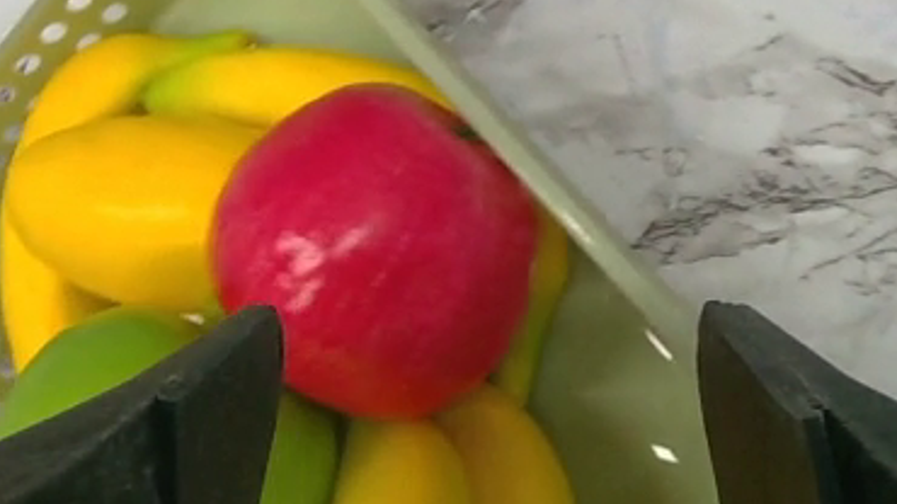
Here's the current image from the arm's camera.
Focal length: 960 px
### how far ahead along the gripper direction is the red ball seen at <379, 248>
4.6 cm.

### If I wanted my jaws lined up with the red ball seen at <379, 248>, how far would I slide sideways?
Left: 2.6 cm.

